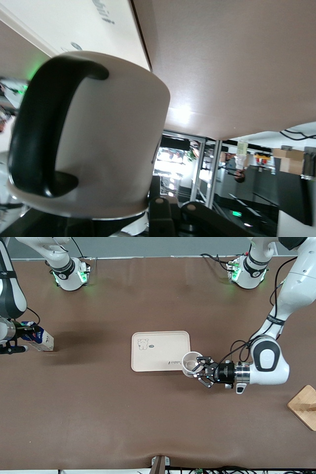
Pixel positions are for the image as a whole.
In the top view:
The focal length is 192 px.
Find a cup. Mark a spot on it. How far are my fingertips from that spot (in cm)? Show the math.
Where the fingertips would meet: at (147, 192), depth ≈ 16.4 cm
Cup: at (108, 138), depth ≈ 9.8 cm
Ahead = object depth - fingertip depth = 9.8 - 16.4 = -6.6 cm
Right of the fingertips ≈ -1.6 cm
Down from the fingertips ≈ -5.3 cm
Total distance = √(ahead² + right² + down²) = √((-6.6)² + (-1.6)² + (-5.3)²) = 8.6 cm
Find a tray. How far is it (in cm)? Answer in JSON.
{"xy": [74, 19], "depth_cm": 27.3}
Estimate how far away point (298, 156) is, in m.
1.247
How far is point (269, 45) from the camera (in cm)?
24.7
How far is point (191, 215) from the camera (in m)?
0.104
